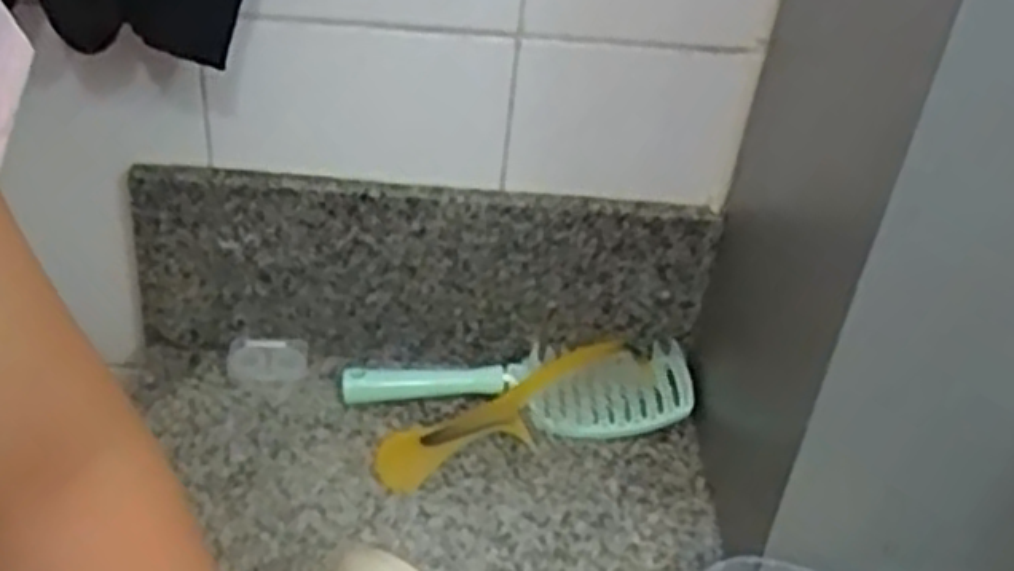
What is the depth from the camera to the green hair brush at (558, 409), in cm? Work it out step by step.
Opposite edges: (343, 398), (692, 387)
Actual size across the line of sight ≈ 25.5 cm
Size in pixels = √((692 − 343)² + (398 − 387)²) = 349 px
Focal length ≈ 1080 px
Distance from the camera = focal length × actual size ÷ size in pixels = 1080 × 25.5 ÷ 349 = 78.9 cm
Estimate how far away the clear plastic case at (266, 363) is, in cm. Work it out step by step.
Opposite edges: (226, 359), (307, 359)
Actual size across the line of sight ≈ 6.0 cm
Size in pixels = 307 − 226 = 81 px
Distance from the camera = focal length × actual size ÷ size in pixels = 1080 × 6.0 ÷ 81 = 80.0 cm
